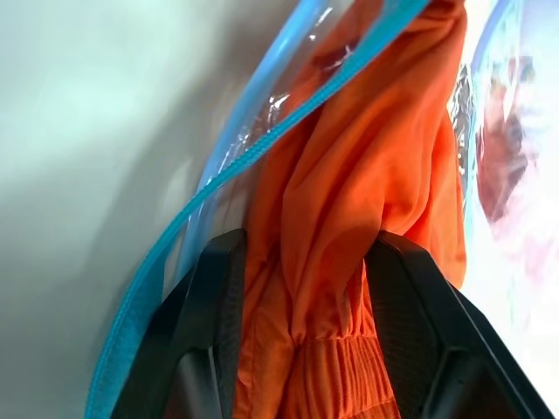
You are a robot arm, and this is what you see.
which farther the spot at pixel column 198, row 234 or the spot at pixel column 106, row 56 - The spot at pixel column 198, row 234
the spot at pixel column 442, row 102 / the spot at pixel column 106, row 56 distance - 0.083 m
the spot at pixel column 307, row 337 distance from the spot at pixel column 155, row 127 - 0.069 m
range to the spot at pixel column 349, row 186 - 0.085 m
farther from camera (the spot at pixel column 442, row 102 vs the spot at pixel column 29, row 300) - The spot at pixel column 442, row 102
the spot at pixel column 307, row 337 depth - 0.098 m
